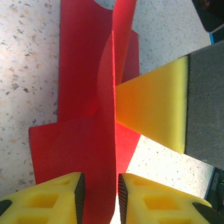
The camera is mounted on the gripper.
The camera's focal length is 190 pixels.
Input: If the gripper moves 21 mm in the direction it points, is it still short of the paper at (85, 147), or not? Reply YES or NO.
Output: NO
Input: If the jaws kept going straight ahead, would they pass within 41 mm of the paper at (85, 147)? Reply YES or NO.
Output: YES
